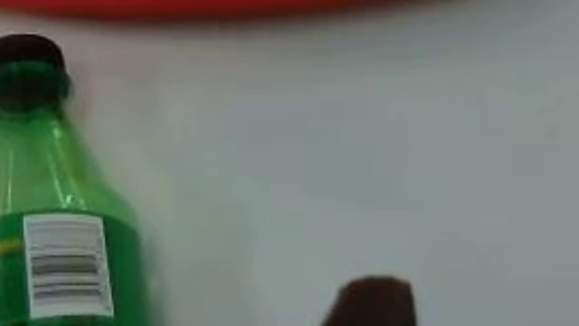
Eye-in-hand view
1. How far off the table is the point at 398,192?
0.0 inches
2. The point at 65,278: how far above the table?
1.9 inches
